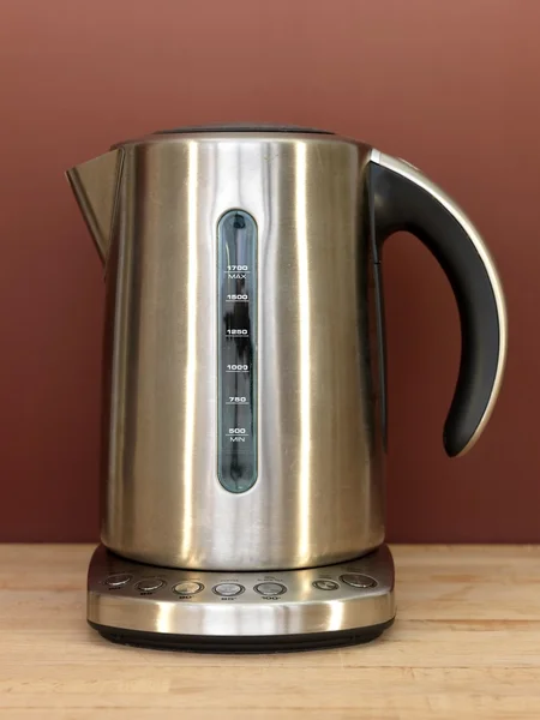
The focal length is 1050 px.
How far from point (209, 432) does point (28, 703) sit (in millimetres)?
200

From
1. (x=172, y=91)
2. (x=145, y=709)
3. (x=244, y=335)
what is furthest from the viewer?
(x=172, y=91)

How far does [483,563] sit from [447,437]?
211 mm

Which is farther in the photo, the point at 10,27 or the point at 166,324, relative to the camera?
the point at 10,27

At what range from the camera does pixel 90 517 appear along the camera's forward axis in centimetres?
96

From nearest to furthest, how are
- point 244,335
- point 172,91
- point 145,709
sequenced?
1. point 145,709
2. point 244,335
3. point 172,91

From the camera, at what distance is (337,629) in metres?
0.66

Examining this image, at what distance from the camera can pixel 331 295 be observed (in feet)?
2.32

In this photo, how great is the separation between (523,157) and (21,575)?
0.56 m

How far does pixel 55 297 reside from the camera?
0.95 meters

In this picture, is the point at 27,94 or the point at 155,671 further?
the point at 27,94

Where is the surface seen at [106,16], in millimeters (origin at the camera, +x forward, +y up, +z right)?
(946, 309, -147)

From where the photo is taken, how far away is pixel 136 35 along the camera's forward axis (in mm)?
945

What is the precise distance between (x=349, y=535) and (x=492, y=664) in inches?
4.9

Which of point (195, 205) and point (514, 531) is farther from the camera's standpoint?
point (514, 531)

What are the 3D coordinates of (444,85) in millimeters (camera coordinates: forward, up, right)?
(943, 245, 156)

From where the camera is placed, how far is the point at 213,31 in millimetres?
945

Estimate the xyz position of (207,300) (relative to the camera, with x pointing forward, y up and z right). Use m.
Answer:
(0.69, 0.04, -0.04)

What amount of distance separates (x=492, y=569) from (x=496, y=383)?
23 cm

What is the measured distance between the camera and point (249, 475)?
686 mm

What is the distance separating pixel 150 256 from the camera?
71 cm

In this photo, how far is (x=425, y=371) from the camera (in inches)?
37.3

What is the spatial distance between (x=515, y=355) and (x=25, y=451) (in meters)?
0.45
